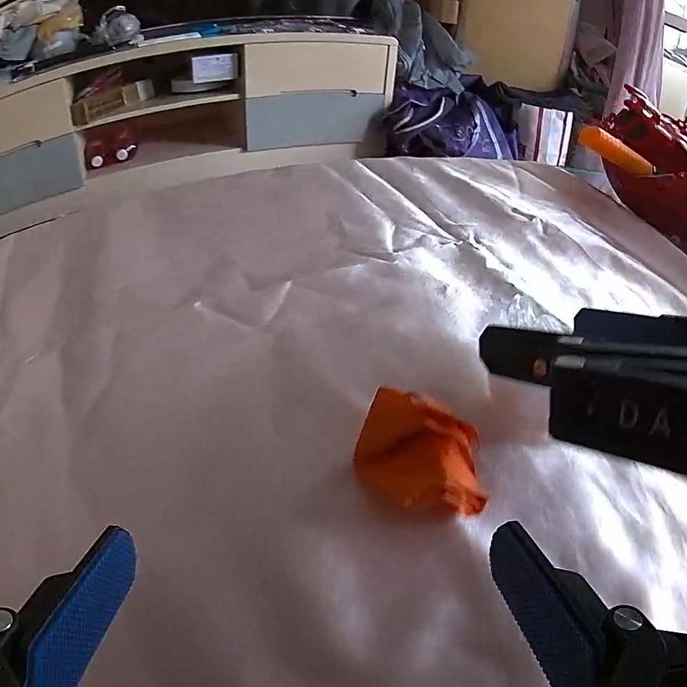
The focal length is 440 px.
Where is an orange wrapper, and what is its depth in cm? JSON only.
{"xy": [415, 449], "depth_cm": 13.3}
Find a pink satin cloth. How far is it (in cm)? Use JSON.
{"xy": [312, 683], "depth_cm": 10.5}
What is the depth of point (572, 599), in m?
0.069
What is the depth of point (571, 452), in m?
0.157
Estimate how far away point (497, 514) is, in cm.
14.0
